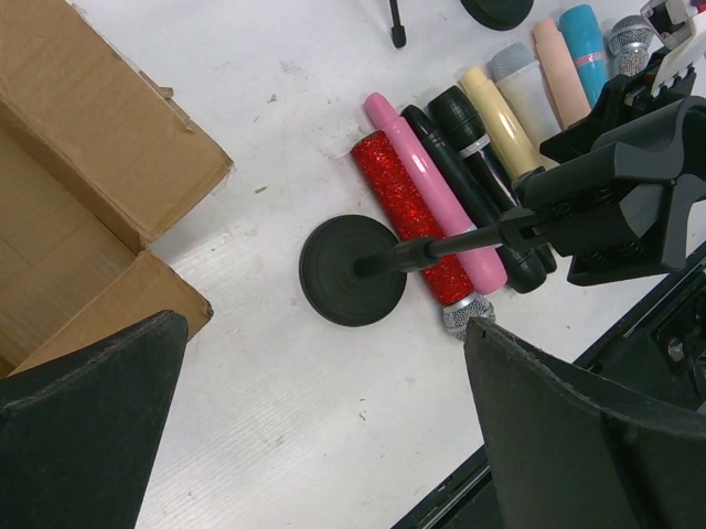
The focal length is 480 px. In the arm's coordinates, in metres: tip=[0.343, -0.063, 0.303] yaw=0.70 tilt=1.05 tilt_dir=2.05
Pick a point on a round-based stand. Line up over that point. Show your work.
Round-based stand: pixel (353, 300)
Going straight down, the gripper lands at: (216, 328)
Gap right in the picture ≈ 0.127 m
Gap up in the picture ≈ 0.029 m
Picture right, in the arm's axes = (cos(yaw), sin(yaw)) = (cos(0.70), sin(0.70)) = (0.765, 0.644)
Picture up, in the arm's axes = (-sin(yaw), cos(yaw)) = (-0.644, 0.765)
Move = gap right × picture right + gap up × picture up = 0.127 × (0.765, 0.644) + 0.029 × (-0.644, 0.765) = (0.078, 0.104) m
Goal = tip + move = (0.343, -0.063) + (0.078, 0.104) = (0.421, 0.041) m
Length of the move = √(0.078² + 0.104²) = 0.130 m
Lined up to begin with (within 0.02 m)? 0.130 ≥ 0.02, so no
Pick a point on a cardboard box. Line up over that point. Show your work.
Cardboard box: pixel (12, 165)
Going straight down, the gripper lands at: (216, 328)
Gap right in the picture ≈ -0.166 m
Gap up in the picture ≈ 0.126 m
Picture right, in the arm's axes = (cos(yaw), sin(yaw)) = (cos(0.70), sin(0.70)) = (0.765, 0.644)
Picture up, in the arm's axes = (-sin(yaw), cos(yaw)) = (-0.644, 0.765)
Move = gap right × picture right + gap up × picture up = -0.166 × (0.765, 0.644) + 0.126 × (-0.644, 0.765) = (-0.208, -0.011) m
Goal = tip + move = (0.343, -0.063) + (-0.208, -0.011) = (0.135, -0.074) m
Length of the move = √((-0.208)² + (-0.011)²) = 0.208 m
Lined up to begin with (within 0.02 m)? 0.208 ≥ 0.02, so no
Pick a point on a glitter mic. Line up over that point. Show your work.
Glitter mic: pixel (375, 159)
Going straight down, the gripper lands at: (216, 328)
Gap right in the picture ≈ 0.139 m
Gap up in the picture ≈ 0.164 m
Picture right, in the arm's axes = (cos(yaw), sin(yaw)) = (cos(0.70), sin(0.70)) = (0.765, 0.644)
Picture up, in the arm's axes = (-sin(yaw), cos(yaw)) = (-0.644, 0.765)
Move = gap right × picture right + gap up × picture up = 0.139 × (0.765, 0.644) + 0.164 × (-0.644, 0.765) = (0.001, 0.215) m
Goal = tip + move = (0.343, -0.063) + (0.001, 0.215) = (0.344, 0.152) m
Length of the move = √(0.001² + 0.215²) = 0.215 m
Lined up to begin with (within 0.02 m)? 0.215 ≥ 0.02, so no
